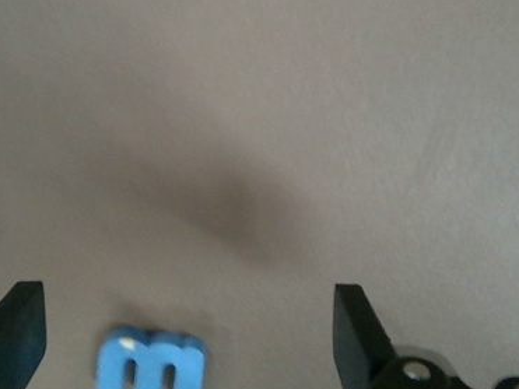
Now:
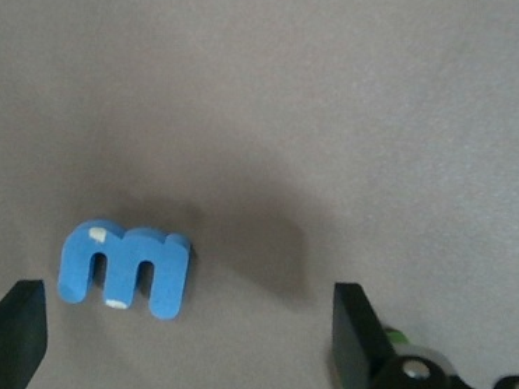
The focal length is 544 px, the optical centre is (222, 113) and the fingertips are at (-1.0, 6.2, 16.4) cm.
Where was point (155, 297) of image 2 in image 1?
out of view
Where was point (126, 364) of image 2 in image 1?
out of view
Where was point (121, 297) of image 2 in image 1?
out of view
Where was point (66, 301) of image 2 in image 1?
out of view
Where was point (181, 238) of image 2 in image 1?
[197, 342]
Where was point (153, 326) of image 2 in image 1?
out of view
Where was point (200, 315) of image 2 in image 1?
out of view
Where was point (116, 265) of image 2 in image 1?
[145, 368]
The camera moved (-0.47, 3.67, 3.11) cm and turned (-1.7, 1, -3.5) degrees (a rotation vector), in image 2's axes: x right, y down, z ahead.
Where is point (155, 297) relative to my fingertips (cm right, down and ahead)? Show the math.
Match in image 1: out of view, so can't triangulate
Depth by eye ≈ 15.8 cm
Right of the camera = (x - centre x) · depth / focal length = (155 - 222) · 15.8 / 544 = -1.9 cm
Down from the camera = (y - centre y) · depth / focal length = (297 - 113) · 15.8 / 544 = 5.3 cm
Offset = (right, down, depth) - fingertips = (-1.9, 5.3, 15.8) - (-1.0, 6.2, 16.4) = (-0.9, -0.9, -0.6) cm
Would the fingertips close on that exact spot? yes
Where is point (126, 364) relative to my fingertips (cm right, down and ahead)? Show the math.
Match in image 1: out of view, so can't triangulate
Depth by eye ≈ 16.8 cm
Right of the camera = (x - centre x) · depth / focal length = (126 - 222) · 16.8 / 544 = -3.0 cm
Down from the camera = (y - centre y) · depth / focal length = (364 - 113) · 16.8 / 544 = 7.8 cm
Offset = (right, down, depth) - fingertips = (-3.0, 7.8, 16.8) - (-1.0, 6.2, 16.4) = (-2.0, 1.6, 0.4) cm
Would the fingertips close on that exact spot? maybe
